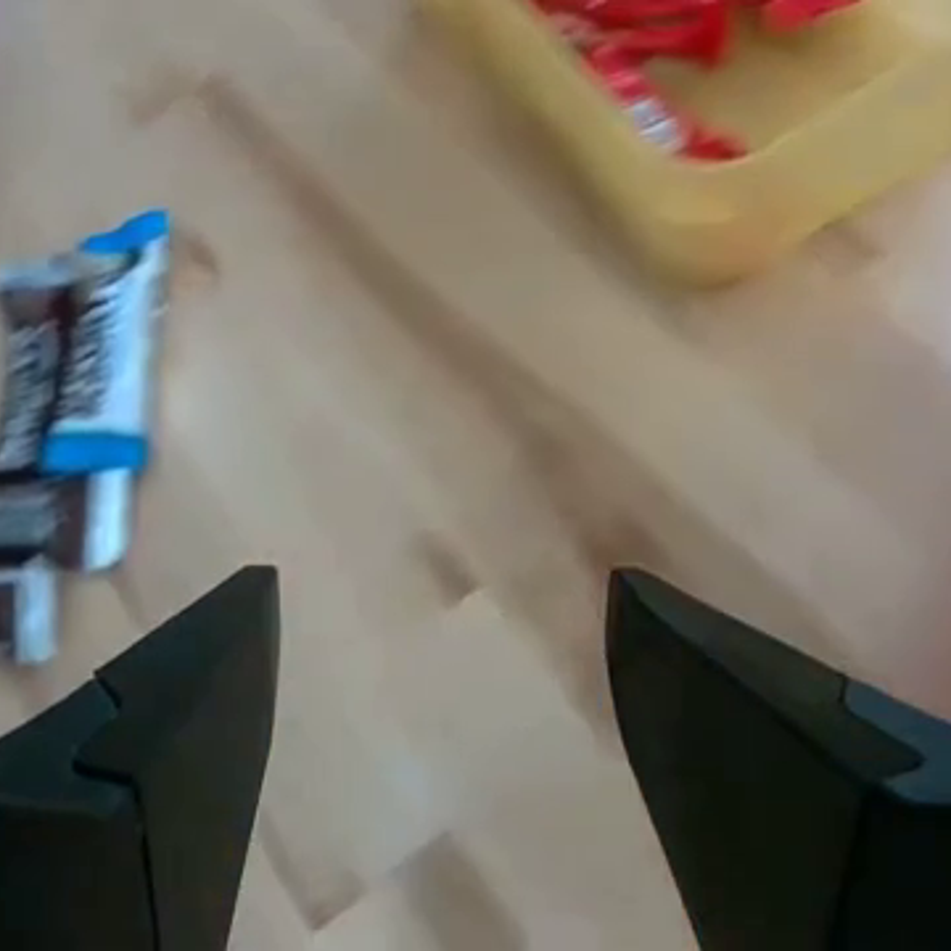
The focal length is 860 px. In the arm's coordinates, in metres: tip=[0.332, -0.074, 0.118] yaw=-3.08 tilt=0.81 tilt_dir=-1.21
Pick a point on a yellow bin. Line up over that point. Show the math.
Yellow bin: at (865, 96)
Where the gripper would land: (570, 728)
Gap right in the picture ≈ 0.081 m
Gap up in the picture ≈ 0.120 m
Picture right, in the arm's axes = (cos(yaw), sin(yaw)) = (cos(-3.08), sin(-3.08)) = (-0.998, -0.062)
Picture up, in the arm's axes = (-sin(yaw), cos(yaw)) = (0.062, -0.998)
Move = gap right × picture right + gap up × picture up = 0.081 × (-0.998, -0.062) + 0.120 × (0.062, -0.998) = (-0.073, -0.125) m
Target = tip + move = (0.332, -0.074) + (-0.073, -0.125) = (0.259, -0.199) m
Length of the move = √((-0.073)² + (-0.125)²) = 0.145 m
Lined up before the move (within 0.02 m)? 0.145 ≥ 0.02, so no
